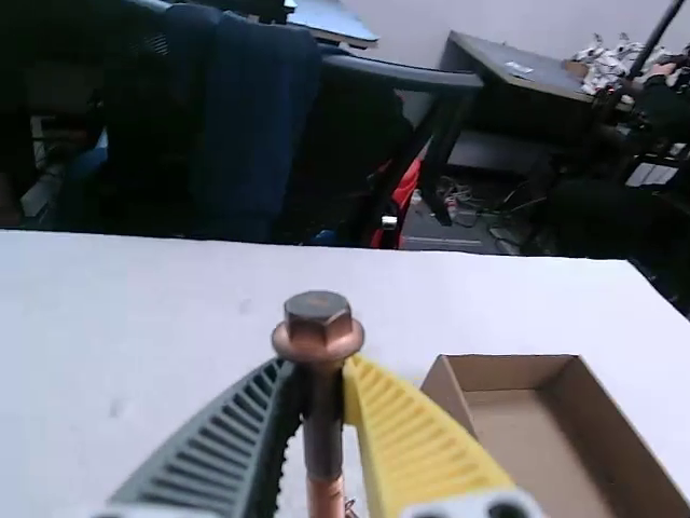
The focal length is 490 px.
Input: From the camera's point of view, is the surface at x=504, y=94 or the surface at x=621, y=283 farther away?
[A] the surface at x=621, y=283
[B] the surface at x=504, y=94
Output: [B]
Input: The surface at x=635, y=389 is how far from the camera?
[A] 23 in
[B] 39 in
Output: [A]
Input: For the surface at x=376, y=163 and the surface at x=638, y=486, whose distance to the camera is larger?
[A] the surface at x=376, y=163
[B] the surface at x=638, y=486
Output: [A]
Input: quick q: the surface at x=135, y=267 farther from cam than the surface at x=450, y=425?
[A] No
[B] Yes
Output: [B]
Input: How much is the distance from the surface at x=450, y=425 to the surface at x=504, y=94?
[A] 66 in
[B] 102 in
Output: [B]
Input: need distance the surface at x=376, y=163 to the surface at x=621, y=283
[A] 37 in
[B] 4 in
[C] 18 in
[D] 9 in
Output: [C]
Input: How distant is the surface at x=635, y=389 from the surface at x=638, y=486?
[A] 7 in
[B] 4 in
Output: [A]
